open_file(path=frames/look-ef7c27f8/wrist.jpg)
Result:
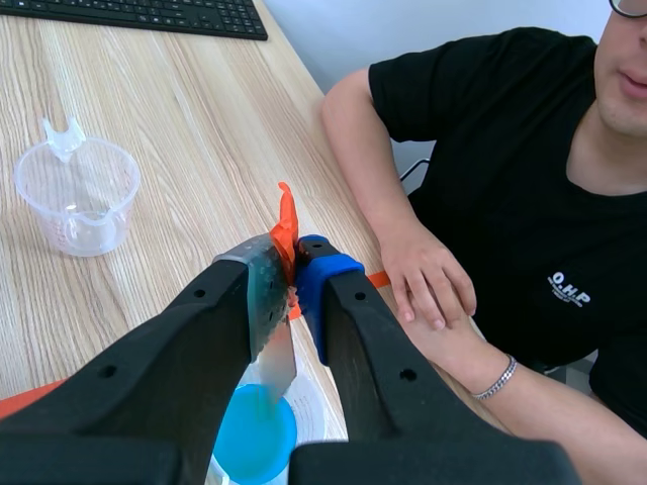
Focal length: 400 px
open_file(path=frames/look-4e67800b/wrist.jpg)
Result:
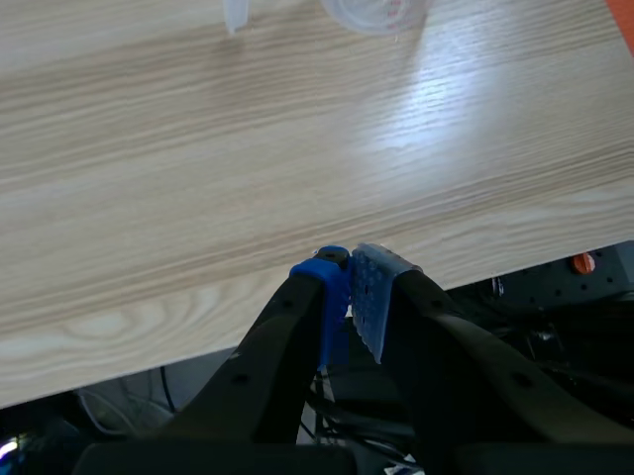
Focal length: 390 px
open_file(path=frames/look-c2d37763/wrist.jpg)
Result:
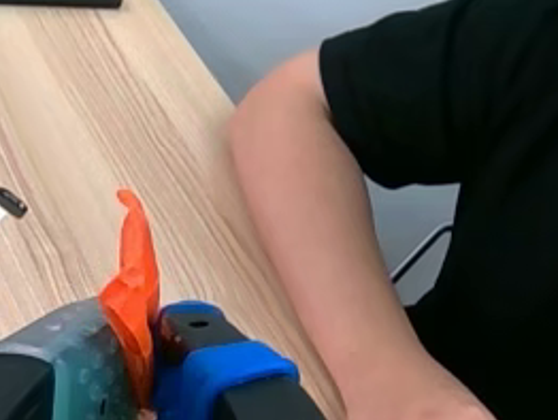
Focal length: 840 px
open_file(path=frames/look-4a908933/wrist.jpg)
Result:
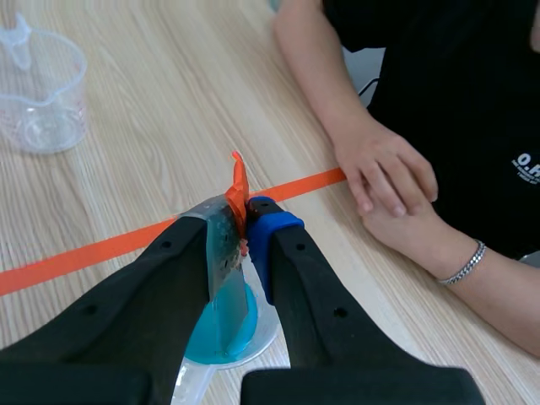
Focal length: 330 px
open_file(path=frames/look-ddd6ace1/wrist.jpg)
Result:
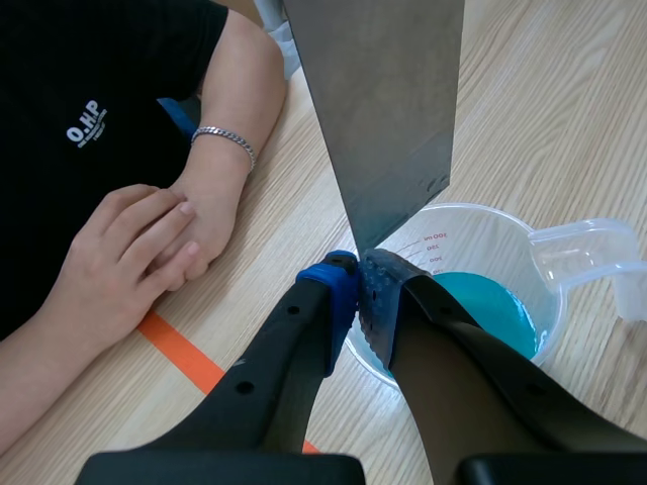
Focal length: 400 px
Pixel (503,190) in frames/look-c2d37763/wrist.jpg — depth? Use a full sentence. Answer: Looking through the camera, pixel (503,190) in frames/look-c2d37763/wrist.jpg is about 58.7 cm away.
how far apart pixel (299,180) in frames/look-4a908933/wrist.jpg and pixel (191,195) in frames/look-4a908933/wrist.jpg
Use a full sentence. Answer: Pixel (191,195) in frames/look-4a908933/wrist.jpg lies at a distance from pixel (299,180) in frames/look-4a908933/wrist.jpg of about 13.1 cm.
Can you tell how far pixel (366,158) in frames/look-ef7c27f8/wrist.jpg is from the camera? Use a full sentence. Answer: The distance between the lens and pixel (366,158) in frames/look-ef7c27f8/wrist.jpg is 54.9 cm.
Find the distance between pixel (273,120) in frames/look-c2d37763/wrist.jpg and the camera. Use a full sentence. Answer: Pixel (273,120) in frames/look-c2d37763/wrist.jpg has a depth from the camera of 62.9 cm.
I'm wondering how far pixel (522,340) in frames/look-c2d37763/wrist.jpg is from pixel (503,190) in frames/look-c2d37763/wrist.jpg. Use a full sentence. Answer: Pixel (503,190) in frames/look-c2d37763/wrist.jpg and pixel (522,340) in frames/look-c2d37763/wrist.jpg are 10.5 cm apart.
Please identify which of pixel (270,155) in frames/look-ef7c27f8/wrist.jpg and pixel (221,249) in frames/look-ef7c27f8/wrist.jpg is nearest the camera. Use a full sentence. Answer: Of the two, pixel (270,155) in frames/look-ef7c27f8/wrist.jpg and pixel (221,249) in frames/look-ef7c27f8/wrist.jpg, the one nearest the camera is pixel (221,249) in frames/look-ef7c27f8/wrist.jpg.
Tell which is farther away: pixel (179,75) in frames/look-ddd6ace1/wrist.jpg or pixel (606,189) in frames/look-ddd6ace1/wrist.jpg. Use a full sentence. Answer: Between pixel (179,75) in frames/look-ddd6ace1/wrist.jpg and pixel (606,189) in frames/look-ddd6ace1/wrist.jpg, the more distant from the lens is pixel (179,75) in frames/look-ddd6ace1/wrist.jpg.
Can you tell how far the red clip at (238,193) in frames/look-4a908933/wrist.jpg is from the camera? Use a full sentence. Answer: From the lens, the red clip at (238,193) in frames/look-4a908933/wrist.jpg is about 12.3 cm away.
